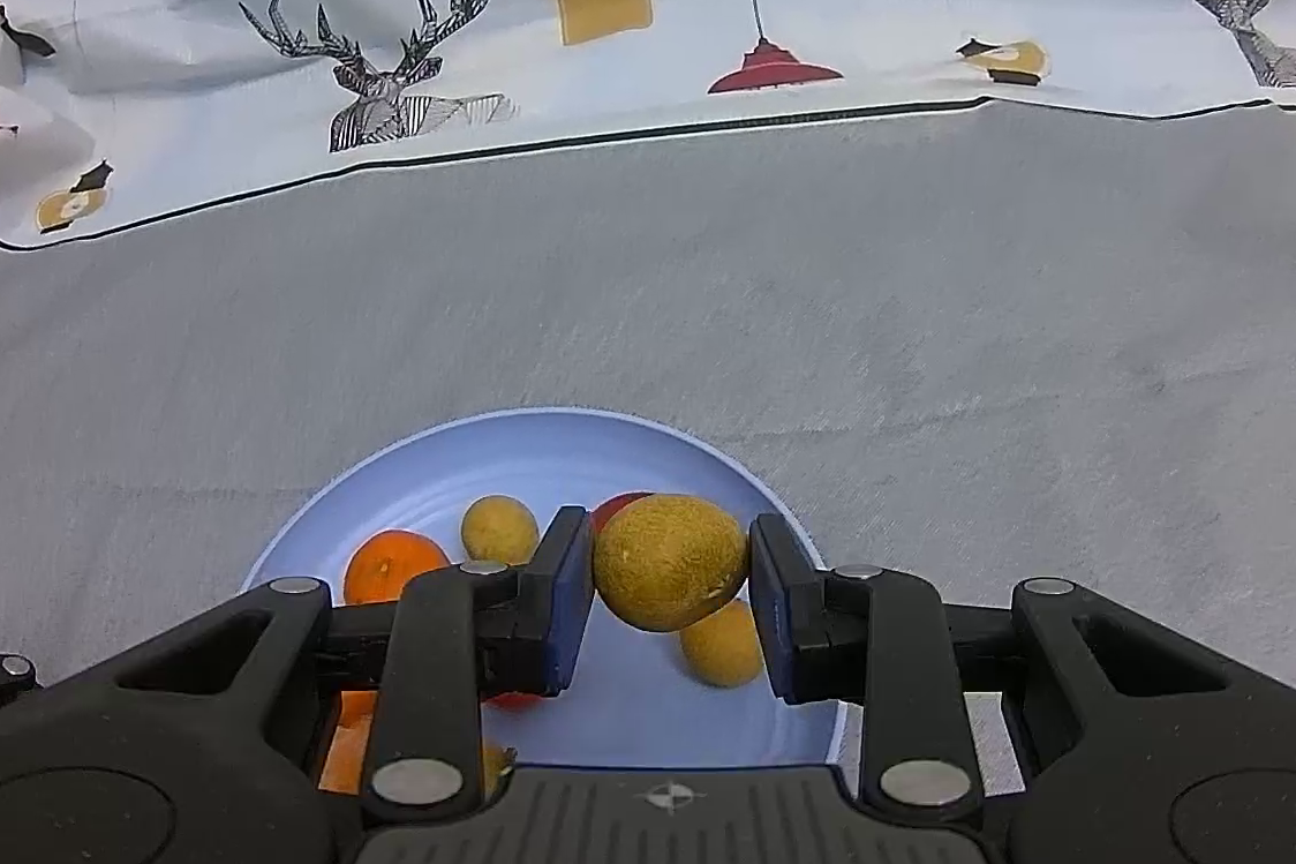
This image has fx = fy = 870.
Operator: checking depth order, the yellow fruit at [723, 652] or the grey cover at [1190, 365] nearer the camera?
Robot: I'd say the yellow fruit.
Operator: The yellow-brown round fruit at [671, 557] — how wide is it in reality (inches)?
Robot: 1.0 in, roughly.
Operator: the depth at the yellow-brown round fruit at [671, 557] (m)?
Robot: I'd say 0.131 m.
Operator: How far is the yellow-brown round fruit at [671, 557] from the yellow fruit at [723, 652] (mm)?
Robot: They're about 124 mm apart.
